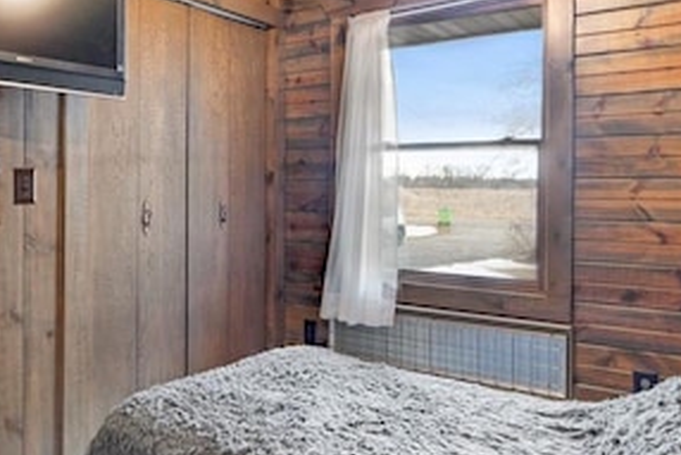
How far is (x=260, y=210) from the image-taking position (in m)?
3.63

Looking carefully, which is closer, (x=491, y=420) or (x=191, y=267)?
(x=491, y=420)

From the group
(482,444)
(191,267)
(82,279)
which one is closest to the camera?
(482,444)

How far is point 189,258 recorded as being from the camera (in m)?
3.17

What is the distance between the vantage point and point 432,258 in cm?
335

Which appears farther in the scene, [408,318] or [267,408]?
[408,318]

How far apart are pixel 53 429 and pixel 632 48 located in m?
2.79

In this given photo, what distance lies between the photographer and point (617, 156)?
2.80 meters

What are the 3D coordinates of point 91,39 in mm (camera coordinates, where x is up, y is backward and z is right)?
(707, -2355, -939)

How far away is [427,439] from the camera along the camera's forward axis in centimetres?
165

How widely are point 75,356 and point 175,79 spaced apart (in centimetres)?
132

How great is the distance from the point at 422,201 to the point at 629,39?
3.84 ft

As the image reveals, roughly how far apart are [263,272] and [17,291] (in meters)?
1.48

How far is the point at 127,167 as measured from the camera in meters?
2.81

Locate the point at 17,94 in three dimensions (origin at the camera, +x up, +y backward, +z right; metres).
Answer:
(0.50, -2.36, -1.22)

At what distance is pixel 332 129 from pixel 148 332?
1410mm

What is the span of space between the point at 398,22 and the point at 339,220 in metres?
1.05

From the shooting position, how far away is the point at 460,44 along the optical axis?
327 centimetres

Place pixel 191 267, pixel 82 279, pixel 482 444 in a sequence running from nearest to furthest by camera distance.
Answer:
pixel 482 444, pixel 82 279, pixel 191 267

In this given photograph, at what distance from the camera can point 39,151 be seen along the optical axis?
2448 mm

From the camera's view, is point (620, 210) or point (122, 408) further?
point (620, 210)

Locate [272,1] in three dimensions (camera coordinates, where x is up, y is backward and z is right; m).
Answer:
(1.27, -3.60, -0.39)

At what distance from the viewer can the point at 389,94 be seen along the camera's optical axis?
329cm
